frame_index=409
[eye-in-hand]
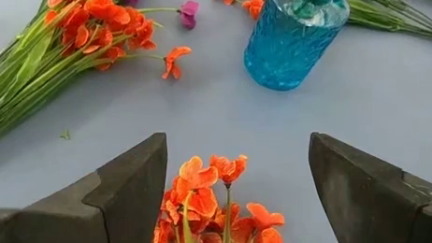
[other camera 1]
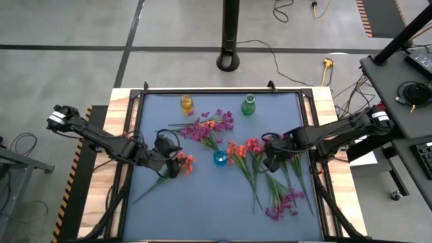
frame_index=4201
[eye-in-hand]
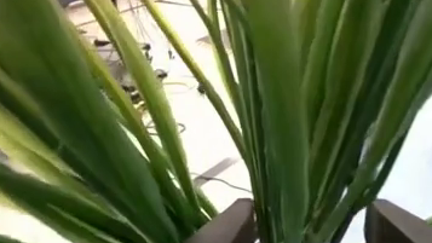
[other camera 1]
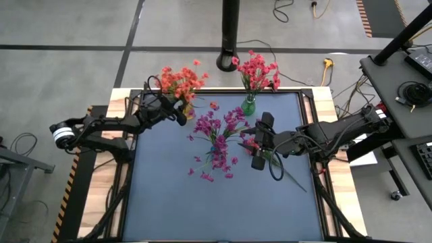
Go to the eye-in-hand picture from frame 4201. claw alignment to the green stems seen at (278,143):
left 0.009 meters and up 0.025 meters
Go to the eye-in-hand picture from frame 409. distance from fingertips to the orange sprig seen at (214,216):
0.108 meters
